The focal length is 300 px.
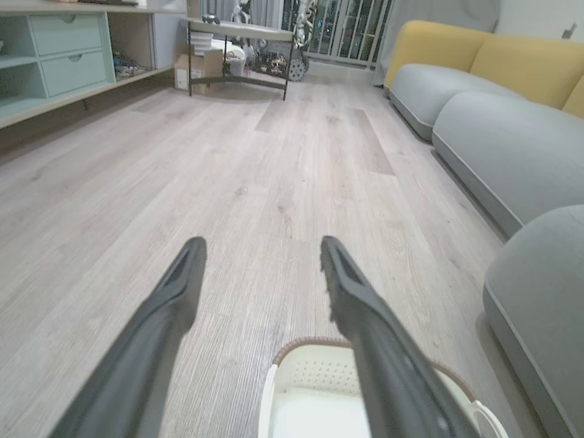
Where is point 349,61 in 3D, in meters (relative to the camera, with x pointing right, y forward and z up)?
(0.729, 3.771, 2.028)

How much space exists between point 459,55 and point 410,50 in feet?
1.347

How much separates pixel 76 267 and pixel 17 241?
220mm

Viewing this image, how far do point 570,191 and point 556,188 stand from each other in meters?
0.046

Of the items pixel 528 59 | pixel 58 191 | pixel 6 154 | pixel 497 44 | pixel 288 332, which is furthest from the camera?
pixel 497 44

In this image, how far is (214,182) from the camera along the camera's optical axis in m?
1.124

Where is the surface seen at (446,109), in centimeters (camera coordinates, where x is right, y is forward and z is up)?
(84.0, 165.0, 60.0)

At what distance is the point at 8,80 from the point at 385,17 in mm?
3754

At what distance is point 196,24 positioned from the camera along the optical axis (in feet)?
6.029

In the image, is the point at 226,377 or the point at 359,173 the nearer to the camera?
the point at 226,377

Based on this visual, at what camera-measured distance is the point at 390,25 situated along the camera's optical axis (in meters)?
3.266

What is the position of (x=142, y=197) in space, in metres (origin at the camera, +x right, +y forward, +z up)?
(-0.514, 0.978, 0.074)

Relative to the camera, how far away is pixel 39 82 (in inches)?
41.59

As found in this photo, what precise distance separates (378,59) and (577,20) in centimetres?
187.0

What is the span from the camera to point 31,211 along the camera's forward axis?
834 mm

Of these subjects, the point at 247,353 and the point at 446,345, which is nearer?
the point at 247,353

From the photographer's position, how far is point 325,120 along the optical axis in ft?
6.674

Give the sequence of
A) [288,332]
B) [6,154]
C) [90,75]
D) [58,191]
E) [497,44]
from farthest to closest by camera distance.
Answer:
[497,44] → [90,75] → [6,154] → [58,191] → [288,332]

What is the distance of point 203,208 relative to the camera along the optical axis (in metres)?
0.977

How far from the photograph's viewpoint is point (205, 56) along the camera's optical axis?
6.645ft

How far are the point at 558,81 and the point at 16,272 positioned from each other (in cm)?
252.8

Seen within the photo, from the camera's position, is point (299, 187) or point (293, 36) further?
point (293, 36)

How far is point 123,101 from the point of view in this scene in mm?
1797
